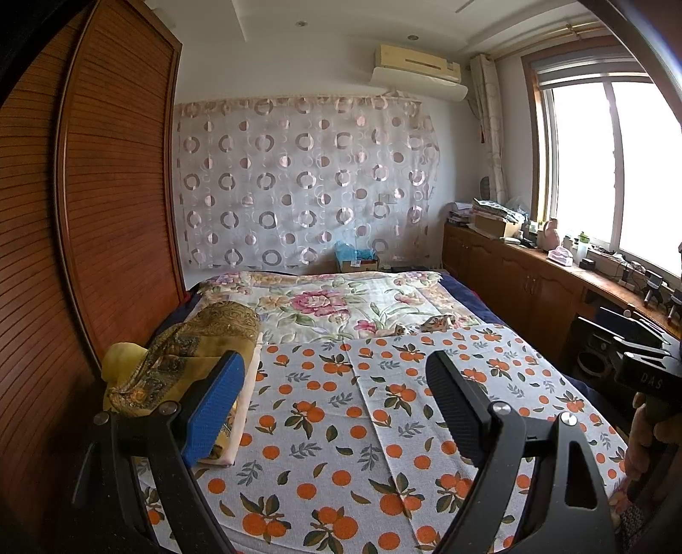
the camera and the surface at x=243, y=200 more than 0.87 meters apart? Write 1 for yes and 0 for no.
1

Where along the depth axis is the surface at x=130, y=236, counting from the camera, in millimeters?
The depth is 726 millimeters.

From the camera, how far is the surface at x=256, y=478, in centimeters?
Roughly 22.0 centimeters from the viewpoint.

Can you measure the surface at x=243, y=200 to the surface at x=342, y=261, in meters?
Approximately 0.915 meters.

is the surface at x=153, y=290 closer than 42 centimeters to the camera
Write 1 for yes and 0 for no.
0

